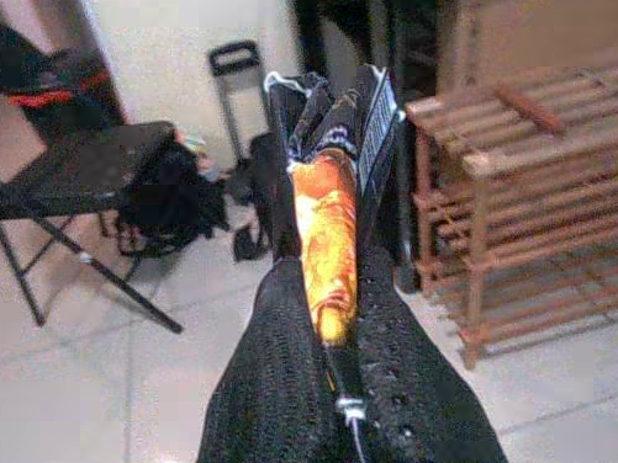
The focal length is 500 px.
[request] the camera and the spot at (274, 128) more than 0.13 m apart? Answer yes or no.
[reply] No
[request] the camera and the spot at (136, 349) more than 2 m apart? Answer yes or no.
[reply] No
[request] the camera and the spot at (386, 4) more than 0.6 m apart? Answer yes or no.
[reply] Yes
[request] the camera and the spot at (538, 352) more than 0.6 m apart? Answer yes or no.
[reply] Yes
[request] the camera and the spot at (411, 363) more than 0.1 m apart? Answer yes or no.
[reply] No
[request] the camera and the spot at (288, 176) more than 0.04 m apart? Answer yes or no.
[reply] Yes
